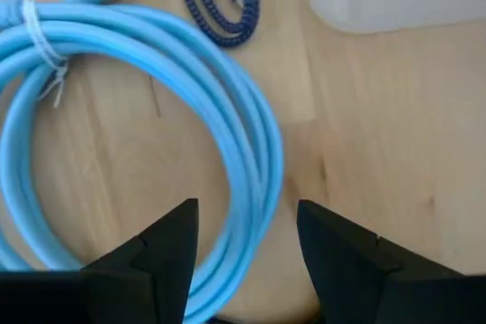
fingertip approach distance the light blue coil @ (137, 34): 23 mm
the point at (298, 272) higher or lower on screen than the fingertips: lower
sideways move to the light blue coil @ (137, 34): 43 mm to the left
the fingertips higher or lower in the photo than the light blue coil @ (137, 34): lower
